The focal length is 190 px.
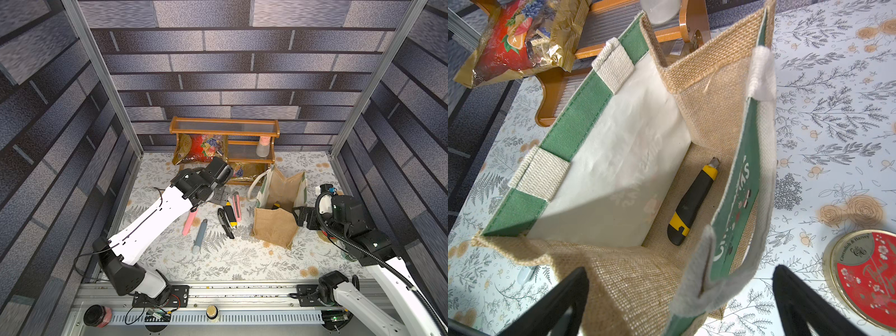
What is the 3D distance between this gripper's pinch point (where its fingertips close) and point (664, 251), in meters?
0.257

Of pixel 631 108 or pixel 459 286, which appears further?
pixel 459 286

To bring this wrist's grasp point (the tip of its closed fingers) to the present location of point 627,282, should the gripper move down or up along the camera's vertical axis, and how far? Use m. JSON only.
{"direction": "down", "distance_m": 0.030}

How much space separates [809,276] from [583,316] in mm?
294

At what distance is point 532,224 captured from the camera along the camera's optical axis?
0.584 feet

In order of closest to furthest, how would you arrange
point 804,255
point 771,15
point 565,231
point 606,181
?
point 771,15, point 565,231, point 606,181, point 804,255

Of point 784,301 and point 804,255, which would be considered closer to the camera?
point 784,301

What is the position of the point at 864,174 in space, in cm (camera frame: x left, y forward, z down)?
(-29.5, 27.7, 0.9)

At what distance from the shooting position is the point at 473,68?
392 mm

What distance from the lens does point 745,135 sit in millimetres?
116

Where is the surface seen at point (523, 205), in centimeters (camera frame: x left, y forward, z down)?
(13.1, 17.0, 3.1)

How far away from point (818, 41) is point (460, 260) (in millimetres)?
978

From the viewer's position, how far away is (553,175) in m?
0.185

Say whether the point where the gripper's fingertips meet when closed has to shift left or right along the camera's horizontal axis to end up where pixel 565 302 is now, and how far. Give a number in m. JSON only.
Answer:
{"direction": "left", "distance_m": 0.049}

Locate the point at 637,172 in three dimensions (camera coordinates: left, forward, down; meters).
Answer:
(0.050, 0.279, 0.007)

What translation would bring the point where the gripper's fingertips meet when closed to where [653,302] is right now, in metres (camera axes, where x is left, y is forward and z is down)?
(0.017, 0.049, 0.045)

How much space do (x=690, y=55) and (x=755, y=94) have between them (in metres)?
0.072

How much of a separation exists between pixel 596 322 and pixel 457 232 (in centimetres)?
71.8

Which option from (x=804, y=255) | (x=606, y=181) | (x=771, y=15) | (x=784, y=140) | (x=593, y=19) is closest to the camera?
(x=771, y=15)

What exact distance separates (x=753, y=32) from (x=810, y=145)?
9.87 inches

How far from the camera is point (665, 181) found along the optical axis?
343 millimetres

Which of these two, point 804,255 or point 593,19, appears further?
point 593,19

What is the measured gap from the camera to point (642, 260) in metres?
0.206

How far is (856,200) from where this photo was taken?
0.269 metres

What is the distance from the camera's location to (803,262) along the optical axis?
264 mm

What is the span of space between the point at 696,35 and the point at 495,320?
0.671 m

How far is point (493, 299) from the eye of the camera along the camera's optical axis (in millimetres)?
422
